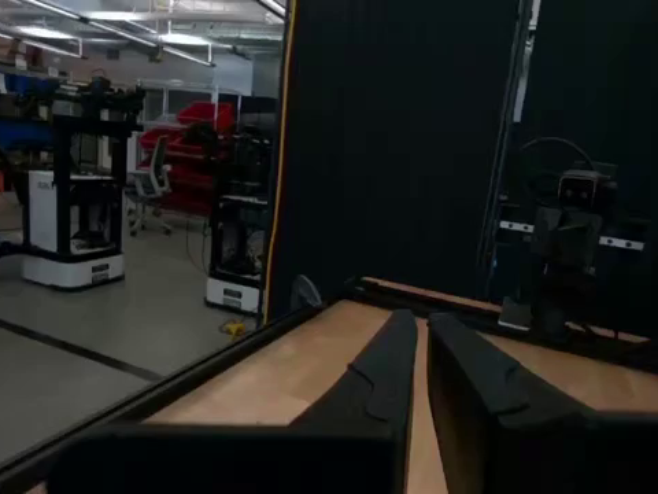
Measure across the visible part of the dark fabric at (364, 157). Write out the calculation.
Physical span ≈ 77.9 cm
Opposite edges: (285, 151), (492, 167)
Apparent span = √((492 − 285)² + (167 − 151)²) = 208 px
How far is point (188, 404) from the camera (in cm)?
46.5
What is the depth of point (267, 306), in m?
1.851
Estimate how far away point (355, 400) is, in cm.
6.2
